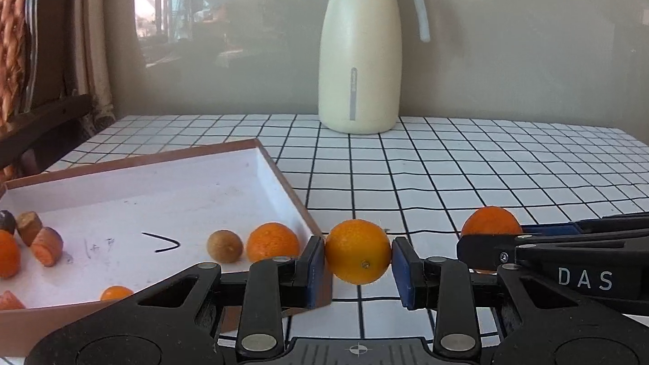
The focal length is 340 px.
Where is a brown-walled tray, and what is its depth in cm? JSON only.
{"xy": [287, 188], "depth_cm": 27.4}
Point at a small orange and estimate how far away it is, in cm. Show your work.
Pixel: (358, 251)
Edges: (356, 219), (359, 285)
Span in the image = √((359 − 356)² + (285 − 219)²) = 66 px
Physical span ≈ 2.9 cm
Distance from the camera = focal length × physical span / span in the image = 340 × 2.9 / 66 = 14.9 cm
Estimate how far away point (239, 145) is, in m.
0.35
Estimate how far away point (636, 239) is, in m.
0.08
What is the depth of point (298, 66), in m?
0.60
